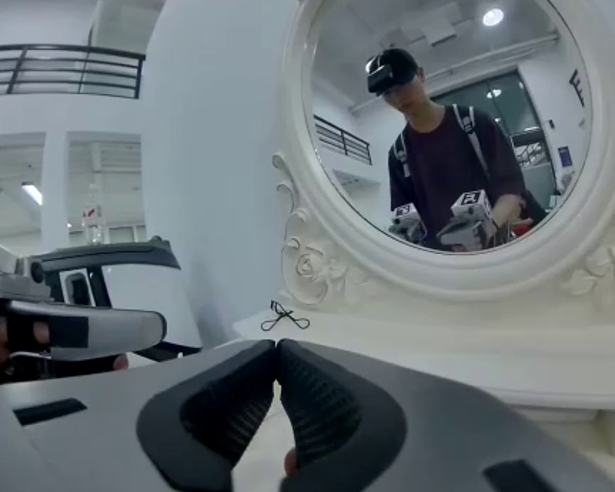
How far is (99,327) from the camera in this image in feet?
0.300

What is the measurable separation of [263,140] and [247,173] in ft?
0.341

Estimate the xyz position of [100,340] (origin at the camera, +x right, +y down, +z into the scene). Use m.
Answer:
(-0.123, 0.060, 0.091)

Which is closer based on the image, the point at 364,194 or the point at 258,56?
the point at 364,194

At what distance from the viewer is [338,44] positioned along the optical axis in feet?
1.112

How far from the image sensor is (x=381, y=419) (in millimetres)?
47

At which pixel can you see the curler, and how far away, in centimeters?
(284, 314), 39.1 centimeters

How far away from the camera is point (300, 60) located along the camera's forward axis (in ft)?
1.191

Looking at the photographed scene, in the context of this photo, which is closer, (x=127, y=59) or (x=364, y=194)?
(x=364, y=194)

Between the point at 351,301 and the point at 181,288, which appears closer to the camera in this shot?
the point at 351,301

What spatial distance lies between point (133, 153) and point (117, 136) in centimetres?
52.3

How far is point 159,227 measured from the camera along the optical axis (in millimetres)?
1254

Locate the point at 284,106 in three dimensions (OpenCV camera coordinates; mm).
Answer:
(-40, -280, 383)

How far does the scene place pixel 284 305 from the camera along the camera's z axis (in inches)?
18.46

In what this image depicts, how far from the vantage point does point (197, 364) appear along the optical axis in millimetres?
71

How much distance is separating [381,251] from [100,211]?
2.821 ft

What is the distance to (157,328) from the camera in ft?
0.412

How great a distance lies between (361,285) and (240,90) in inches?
23.79
